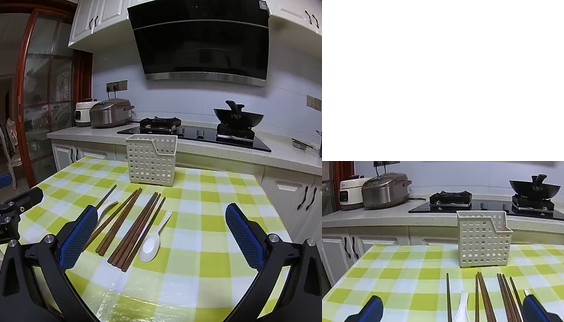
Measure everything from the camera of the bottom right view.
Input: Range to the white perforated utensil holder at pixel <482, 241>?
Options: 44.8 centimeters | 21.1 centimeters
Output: 44.8 centimeters
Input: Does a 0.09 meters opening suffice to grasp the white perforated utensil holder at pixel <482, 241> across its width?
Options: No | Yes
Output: No
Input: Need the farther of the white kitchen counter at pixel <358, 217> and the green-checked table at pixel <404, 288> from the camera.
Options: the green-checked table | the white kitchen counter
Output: the white kitchen counter
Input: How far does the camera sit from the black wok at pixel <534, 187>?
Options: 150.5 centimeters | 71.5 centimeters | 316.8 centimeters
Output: 71.5 centimeters
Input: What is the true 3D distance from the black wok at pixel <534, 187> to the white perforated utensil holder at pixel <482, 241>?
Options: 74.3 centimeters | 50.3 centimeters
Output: 50.3 centimeters
